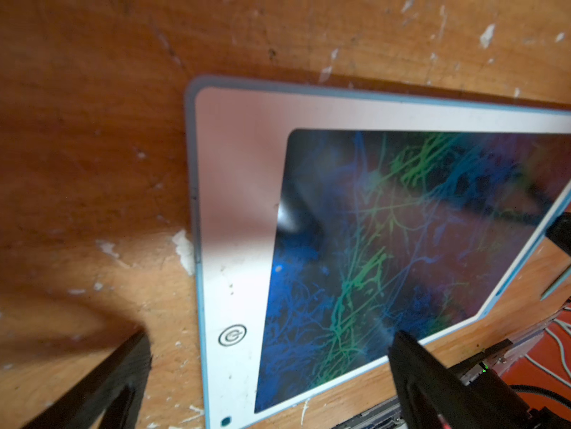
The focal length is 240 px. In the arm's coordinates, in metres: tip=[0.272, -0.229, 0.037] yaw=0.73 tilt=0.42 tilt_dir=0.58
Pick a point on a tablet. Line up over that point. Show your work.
Tablet: at (377, 207)
Spot straight below the gripper: (253, 310)
Error right in the image ≈ 0.060 m
Error up in the image ≈ 0.037 m
Image right, in the arm's axes = (cos(yaw), sin(yaw)) = (cos(0.73), sin(0.73)) = (0.745, 0.667)
Image up, in the arm's axes = (-sin(yaw), cos(yaw)) = (-0.667, 0.745)
Move = error right × image right + error up × image up = 0.060 × (0.745, 0.667) + 0.037 × (-0.667, 0.745) = (0.020, 0.068) m
Goal = tip + move = (0.272, -0.229) + (0.020, 0.068) = (0.292, -0.161) m
Length of the move = √(0.020² + 0.068²) = 0.071 m
Lined up to begin with (within 0.02 m)? 0.071 ≥ 0.02, so no
